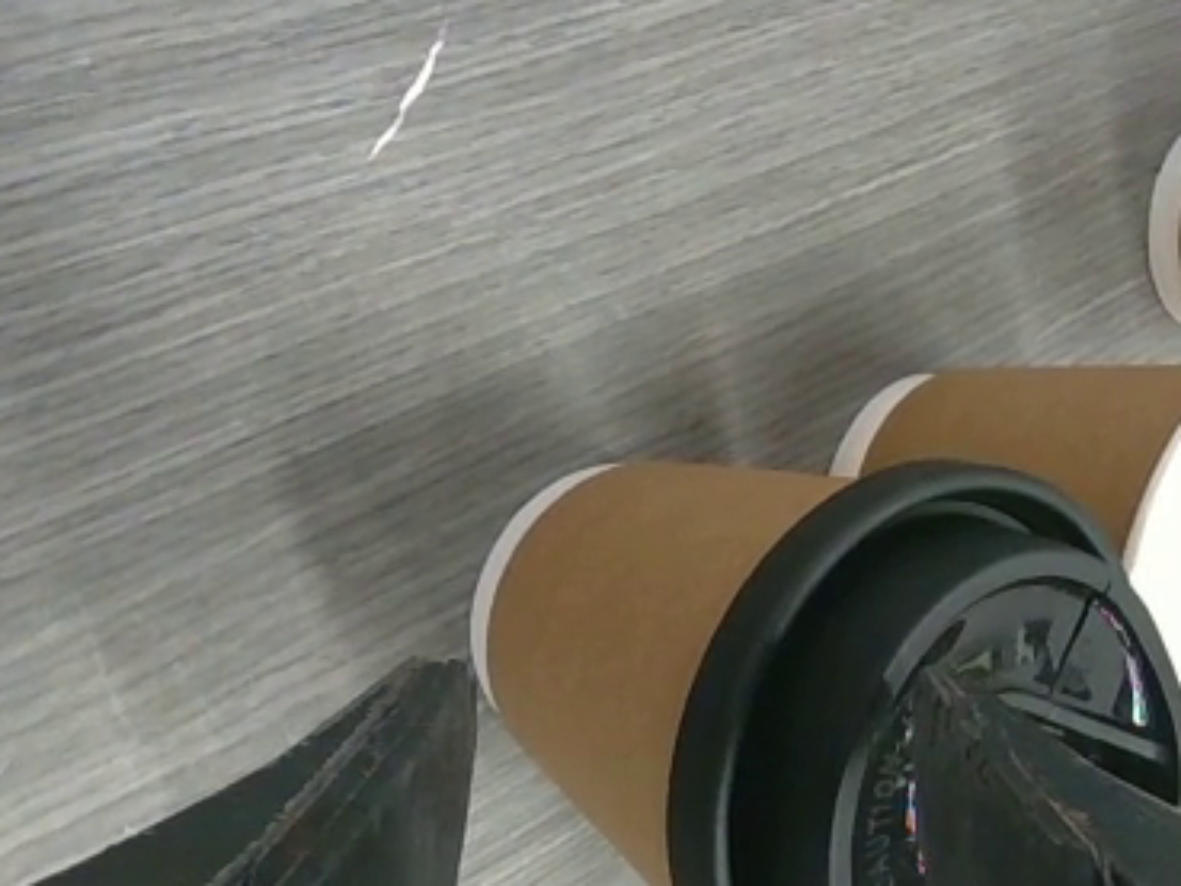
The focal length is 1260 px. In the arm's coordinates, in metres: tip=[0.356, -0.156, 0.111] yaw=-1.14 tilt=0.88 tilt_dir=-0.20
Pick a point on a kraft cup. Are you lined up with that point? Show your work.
Kraft cup: at (696, 631)
Going straight down, the gripper lands at: (376, 547)
Gap right in the picture ~ 0.014 m
Gap up in the picture ~ 0.000 m
Picture right, in the arm's axes = (cos(yaw), sin(yaw)) = (cos(-1.14), sin(-1.14)) = (0.418, -0.909)
Picture up, in the arm's axes = (-sin(yaw), cos(yaw)) = (0.909, 0.418)
Move = gap right * picture right + gap up * picture up = 0.014 * (0.418, -0.909) + 0.000 * (0.909, 0.418) = (0.006, -0.013) m
Target = tip + move = (0.356, -0.156) + (0.006, -0.013) = (0.362, -0.169) m
Distance to move = sqrt(0.006**2 + (-0.013)**2) = 0.014 m
Lined up (within 0.02 m)? 0.014 < 0.02, so yes
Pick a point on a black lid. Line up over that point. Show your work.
Black lid: at (964, 567)
Going straight down, the gripper lands at: (376, 547)
Gap right in the picture ~ 0.038 m
Gap up in the picture ~ 0.011 m
Picture right, in the arm's axes = (cos(yaw), sin(yaw)) = (cos(-1.14), sin(-1.14)) = (0.418, -0.909)
Picture up, in the arm's axes = (-sin(yaw), cos(yaw)) = (0.909, 0.418)
Move = gap right * picture right + gap up * picture up = 0.038 * (0.418, -0.909) + 0.011 * (0.909, 0.418) = (0.026, -0.030) m
Target = tip + move = (0.356, -0.156) + (0.026, -0.030) = (0.382, -0.186) m
Distance to move = sqrt(0.026**2 + (-0.030)**2) = 0.040 m
Lined up already (within 0.02 m)? 0.040 >= 0.02, so no
